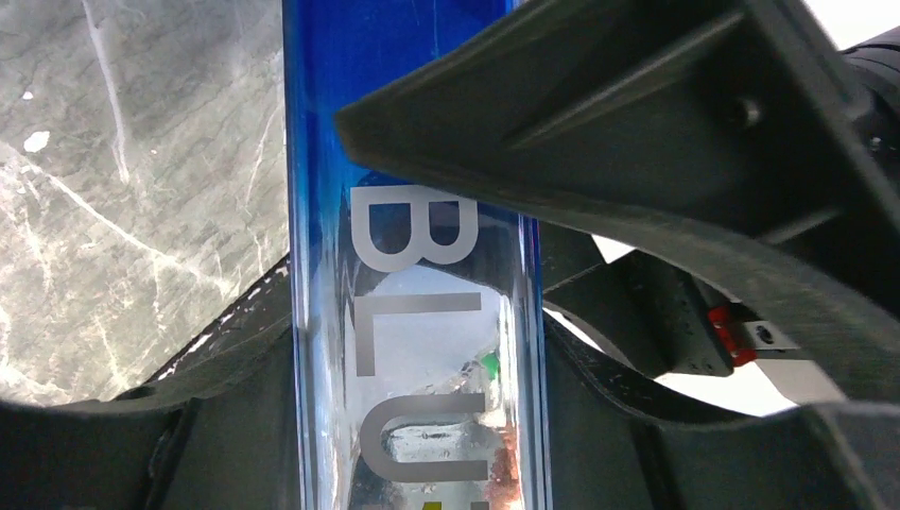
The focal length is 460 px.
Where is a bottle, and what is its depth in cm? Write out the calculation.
Pixel: (422, 409)
Endpoints: (292, 259), (536, 250)
Span in pixels = √((536 − 292)² + (259 − 250)²) = 244 px
Physical span ≈ 5.6 cm
Distance = focal length × physical span ÷ span in pixels = 460 × 5.6 ÷ 244 = 10.6 cm
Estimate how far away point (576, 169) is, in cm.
8.9
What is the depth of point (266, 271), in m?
0.279
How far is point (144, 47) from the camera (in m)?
0.164
